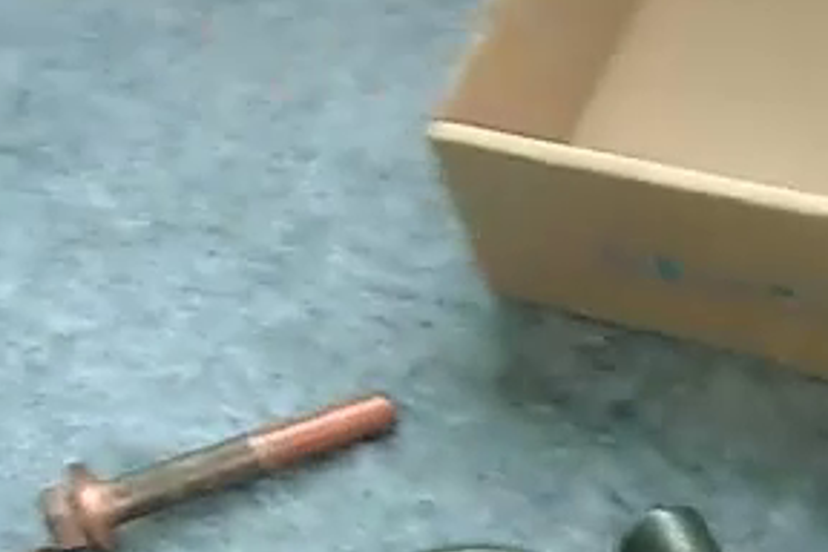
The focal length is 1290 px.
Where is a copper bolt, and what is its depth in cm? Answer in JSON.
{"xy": [84, 507], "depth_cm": 26.3}
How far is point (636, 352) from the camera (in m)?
0.274
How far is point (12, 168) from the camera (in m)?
0.340
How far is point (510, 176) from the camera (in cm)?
24.3
